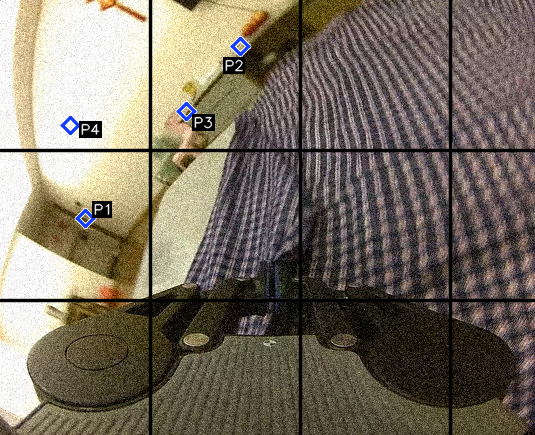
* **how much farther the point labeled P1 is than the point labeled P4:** 5.8 feet.
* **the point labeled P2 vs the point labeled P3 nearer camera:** The point labeled P2.
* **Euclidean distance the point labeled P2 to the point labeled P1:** 14.0 feet.
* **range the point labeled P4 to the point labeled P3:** 5.7 feet.
